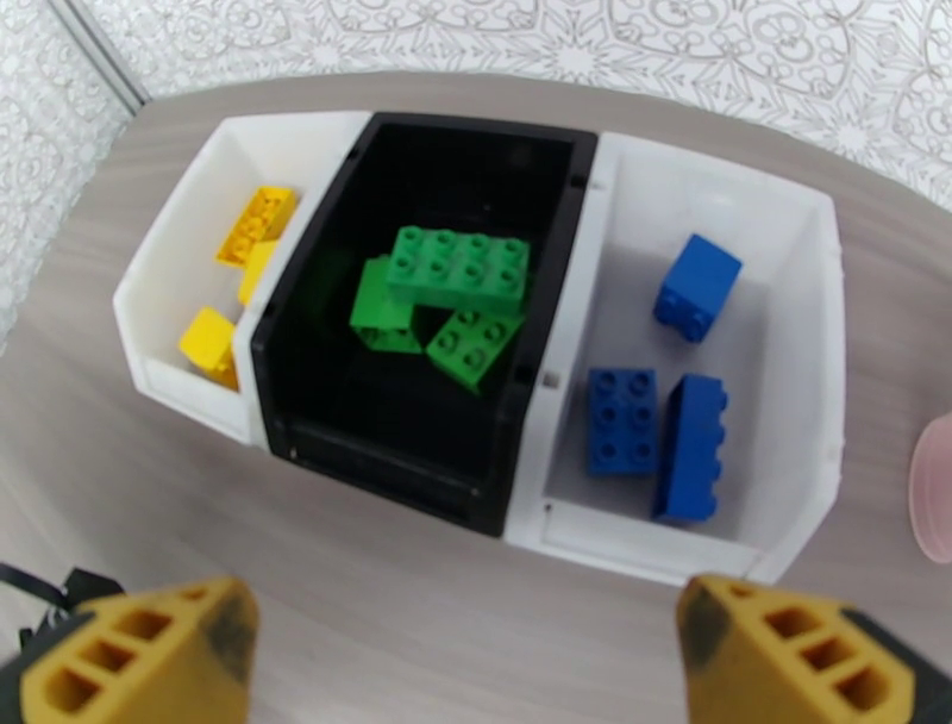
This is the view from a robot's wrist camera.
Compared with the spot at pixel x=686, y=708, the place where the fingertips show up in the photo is higher.
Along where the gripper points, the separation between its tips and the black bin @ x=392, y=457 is 105 millimeters.
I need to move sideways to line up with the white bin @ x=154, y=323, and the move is 197 millimeters to the left.
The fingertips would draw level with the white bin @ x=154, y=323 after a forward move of 183 millimeters.
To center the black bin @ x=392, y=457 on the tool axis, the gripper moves 35 millimeters to the left and 42 millimeters down.
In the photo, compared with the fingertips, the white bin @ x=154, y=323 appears higher.
